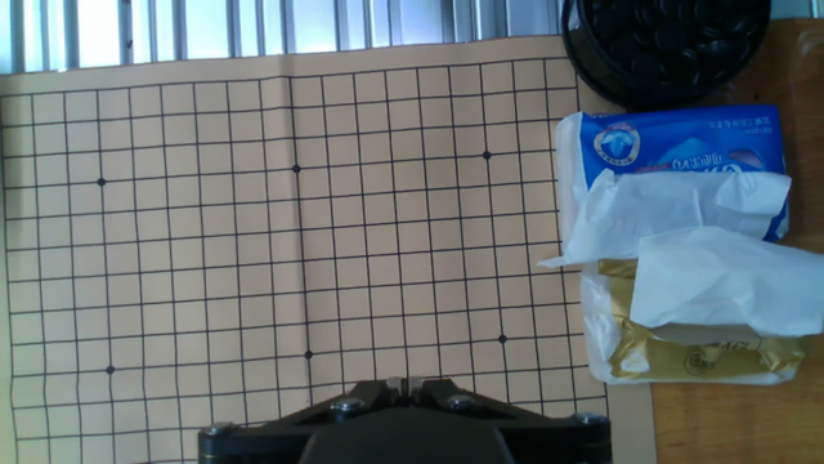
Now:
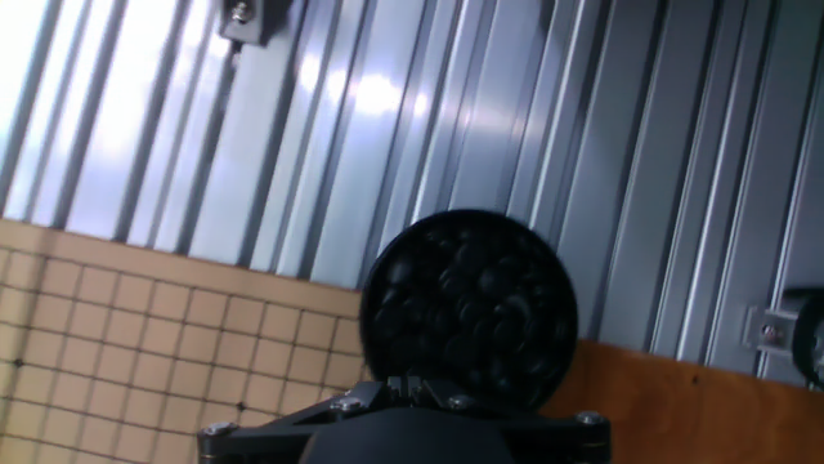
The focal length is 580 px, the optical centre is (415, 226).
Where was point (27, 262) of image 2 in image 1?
[276, 87]
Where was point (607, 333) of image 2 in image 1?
[775, 14]
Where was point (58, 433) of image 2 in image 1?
[345, 218]
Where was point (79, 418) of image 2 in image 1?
[358, 201]
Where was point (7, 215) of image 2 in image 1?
[245, 57]
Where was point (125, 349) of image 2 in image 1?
[378, 136]
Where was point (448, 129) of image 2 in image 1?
out of view
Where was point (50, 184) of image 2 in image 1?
[272, 21]
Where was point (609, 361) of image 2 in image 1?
[786, 35]
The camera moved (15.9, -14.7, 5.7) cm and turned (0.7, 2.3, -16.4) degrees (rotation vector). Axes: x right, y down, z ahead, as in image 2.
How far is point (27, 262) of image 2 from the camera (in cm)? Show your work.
In image 1: (276, 87)
Lens distortion: small
With the camera's turn undone = (276, 87) rotated by (-0.7, -2.3, 16.4) degrees = (296, 56)
Parallax in x = 296 − 27 = 269 px
Pixels from centre = 296 − 415 = -119 px
Depth = (focal length × move right − pixels from centre × move ahead) ÷ parallax = (580 × 15.9 − (-119) × 5.7) ÷ 269 = (9222 − (-678.3)) ÷ 269 = 9900.3 ÷ 269 = 36.8 cm
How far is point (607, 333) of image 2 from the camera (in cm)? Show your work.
In image 1: (775, 14)
Lens distortion: small
With the camera's turn undone = (775, 14) rotated by (-0.7, -2.3, 16.4) degrees = (785, 131)
Parallax in y = 131 − 333 = -202 px
Pixels from centre = 131 − 226 = -95 px
Depth = (focal length × move down − pixels from centre × move ahead) ÷ parallax = (580 × (-14.7) − (-95) × 5.7) ÷ (-202) = (-8526 − (-541.5)) ÷ (-202) = -7984.5 ÷ (-202) = 39.5 cm
